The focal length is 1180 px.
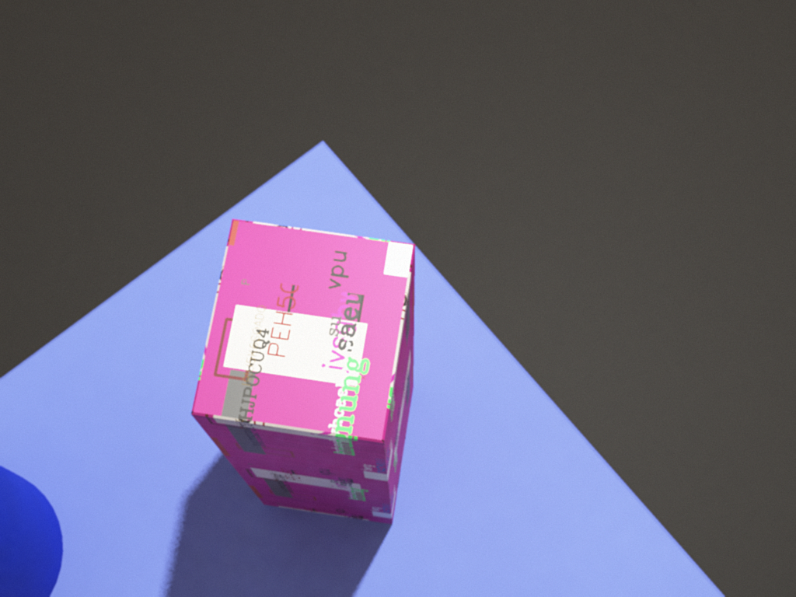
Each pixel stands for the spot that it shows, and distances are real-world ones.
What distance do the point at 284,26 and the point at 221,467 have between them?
100.1 cm

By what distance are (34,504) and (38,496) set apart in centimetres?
2.1

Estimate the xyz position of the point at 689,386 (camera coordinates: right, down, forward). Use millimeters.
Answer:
(338, 102, 1370)

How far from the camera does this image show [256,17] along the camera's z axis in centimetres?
152.6

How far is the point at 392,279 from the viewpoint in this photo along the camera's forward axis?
425 millimetres

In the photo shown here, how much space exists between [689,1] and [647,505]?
654 mm

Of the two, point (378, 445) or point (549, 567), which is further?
point (549, 567)

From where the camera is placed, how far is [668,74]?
4.906 ft

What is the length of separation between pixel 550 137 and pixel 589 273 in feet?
0.598

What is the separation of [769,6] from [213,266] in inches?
43.36

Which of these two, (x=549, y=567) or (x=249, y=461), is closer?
(x=249, y=461)

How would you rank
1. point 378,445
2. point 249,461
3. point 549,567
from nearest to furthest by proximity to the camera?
point 378,445 → point 249,461 → point 549,567

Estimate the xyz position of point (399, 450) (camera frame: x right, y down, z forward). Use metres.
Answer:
(0.001, 0.073, 0.570)

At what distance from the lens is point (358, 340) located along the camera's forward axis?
0.418 metres

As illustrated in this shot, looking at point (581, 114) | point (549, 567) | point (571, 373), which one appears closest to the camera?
point (549, 567)

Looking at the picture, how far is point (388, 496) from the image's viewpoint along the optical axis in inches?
20.59

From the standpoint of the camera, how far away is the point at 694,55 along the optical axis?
1.503 metres

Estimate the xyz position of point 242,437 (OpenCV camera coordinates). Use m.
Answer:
(-0.058, 0.051, 0.439)

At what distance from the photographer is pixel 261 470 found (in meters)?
0.509

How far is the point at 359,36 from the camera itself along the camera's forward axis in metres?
1.516

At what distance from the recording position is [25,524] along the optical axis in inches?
21.81

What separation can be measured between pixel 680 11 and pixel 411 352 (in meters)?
1.117
